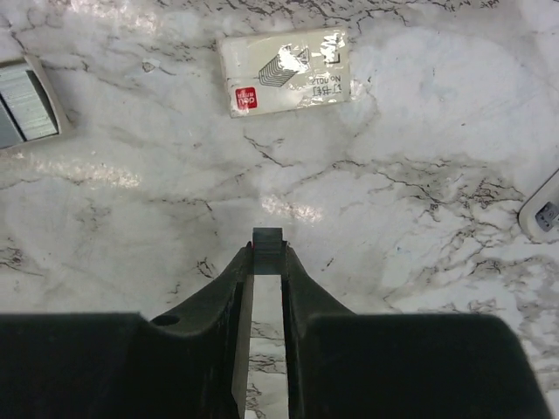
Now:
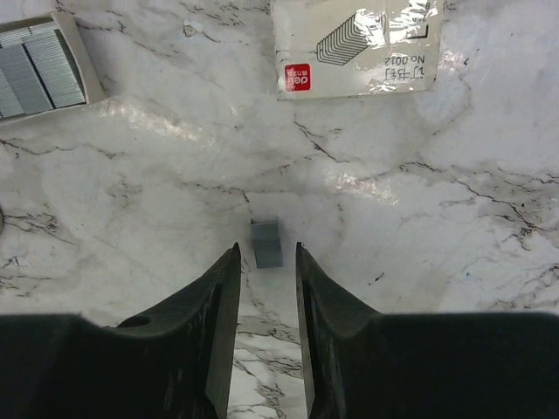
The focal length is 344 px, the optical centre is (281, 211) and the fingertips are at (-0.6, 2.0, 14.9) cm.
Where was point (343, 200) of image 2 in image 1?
[292, 198]
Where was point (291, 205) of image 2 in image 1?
[248, 208]
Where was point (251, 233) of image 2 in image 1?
[216, 238]
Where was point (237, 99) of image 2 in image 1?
[194, 120]
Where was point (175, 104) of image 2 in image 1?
[139, 129]
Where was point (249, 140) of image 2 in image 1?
[207, 156]
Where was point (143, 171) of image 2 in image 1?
[111, 193]
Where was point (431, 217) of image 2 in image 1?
[363, 204]
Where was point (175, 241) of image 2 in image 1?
[146, 256]
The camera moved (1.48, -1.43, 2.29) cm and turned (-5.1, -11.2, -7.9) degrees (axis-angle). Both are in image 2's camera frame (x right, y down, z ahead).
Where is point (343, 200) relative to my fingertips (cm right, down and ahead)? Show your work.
Same point in image 1: (292, 198)
Lens distortion: small
With the camera's turn undone = (292, 198) rotated by (5.1, 11.2, 7.9) degrees = (365, 173)
Parallax in y = 173 − 200 = -27 px
Pixels from centre = 173 − 211 = -38 px
Depth = (focal length × move down − pixels from centre × move ahead) ÷ parallax = (344 × (-1.43) − (-38) × 2.29) ÷ (-27) = (-491.92 − (-87.02)) ÷ (-27) = -404.9 ÷ (-27) = 15.0 cm
Right of the camera = (x − centre x) × depth ÷ focal length = (343 − 281) × 15.0 ÷ 344 = 2.7 cm
Down from the camera = (y − centre y) × depth ÷ focal length = (200 − 211) × 15.0 ÷ 344 = -0.5 cm
From the fingertips = (right, down, depth) − fingertips = (2.7, -0.5, 15.0) − (-0.6, 2.0, 14.9) = (3.3, -2.5, 0.1) cm
Would closing now pinch that exact spot? no
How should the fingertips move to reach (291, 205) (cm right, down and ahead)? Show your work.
Same point in image 1: (248, 208)
Lens distortion: small
With the camera's turn undone = (248, 208) rotated by (5.1, 11.2, 7.9) degrees = (318, 177)
Parallax in y = 177 − 205 = -28 px
Pixels from centre = 177 − 211 = -34 px
Depth = (focal length × move down − pixels from centre × move ahead) ÷ parallax = (344 × (-1.43) − (-34) × 2.29) ÷ (-28) = (-491.92 − (-77.86)) ÷ (-28) = -414.06 ÷ (-28) = 14.8 cm
Right of the camera = (x − centre x) × depth ÷ focal length = (291 − 281) × 14.8 ÷ 344 = 0.4 cm
Down from the camera = (y − centre y) × depth ÷ focal length = (205 − 211) × 14.8 ÷ 344 = -0.3 cm
From the fingertips = (right, down, depth) − fingertips = (0.4, -0.3, 14.8) − (-0.6, 2.0, 14.9) = (1.0, -2.3, -0.1) cm
Would closing now pinch that exact spot? no
